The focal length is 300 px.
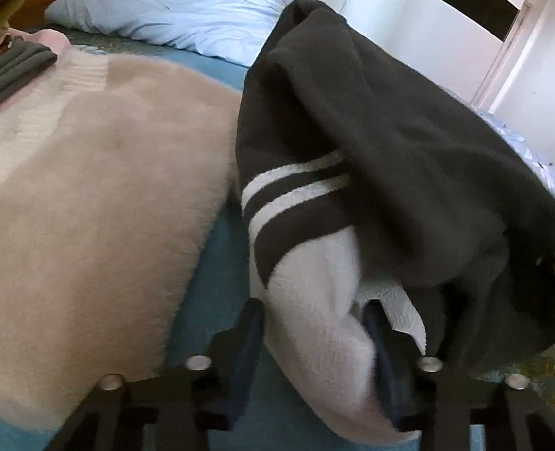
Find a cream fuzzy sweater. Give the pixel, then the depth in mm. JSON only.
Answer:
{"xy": [59, 185], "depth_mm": 126}

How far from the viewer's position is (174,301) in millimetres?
146

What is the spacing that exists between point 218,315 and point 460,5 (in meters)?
2.006

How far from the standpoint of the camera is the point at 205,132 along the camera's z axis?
0.753ft

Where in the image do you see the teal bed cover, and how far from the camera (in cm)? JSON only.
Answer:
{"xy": [216, 254], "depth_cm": 19.6}

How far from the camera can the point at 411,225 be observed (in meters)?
0.100

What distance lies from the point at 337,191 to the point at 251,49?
557mm

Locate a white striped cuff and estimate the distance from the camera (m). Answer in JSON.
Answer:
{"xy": [330, 298], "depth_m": 0.099}

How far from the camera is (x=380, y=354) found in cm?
8.3

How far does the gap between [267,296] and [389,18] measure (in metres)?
1.850

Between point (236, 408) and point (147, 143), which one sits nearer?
point (236, 408)

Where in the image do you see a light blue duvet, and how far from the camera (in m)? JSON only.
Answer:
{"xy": [192, 2], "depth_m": 0.639}

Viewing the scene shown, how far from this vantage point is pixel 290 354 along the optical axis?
0.105 m

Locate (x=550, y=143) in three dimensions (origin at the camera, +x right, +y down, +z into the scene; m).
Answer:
(2.332, -0.724, 1.743)

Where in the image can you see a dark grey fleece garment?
[384, 135]

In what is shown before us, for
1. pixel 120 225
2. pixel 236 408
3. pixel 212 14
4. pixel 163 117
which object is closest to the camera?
pixel 236 408

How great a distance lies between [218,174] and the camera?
8.35 inches

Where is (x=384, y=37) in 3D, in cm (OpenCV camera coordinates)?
(59.6, -110.8, 144.0)

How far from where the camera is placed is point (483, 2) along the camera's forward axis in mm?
1112

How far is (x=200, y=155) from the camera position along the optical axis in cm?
21.1

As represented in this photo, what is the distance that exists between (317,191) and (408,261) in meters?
0.044
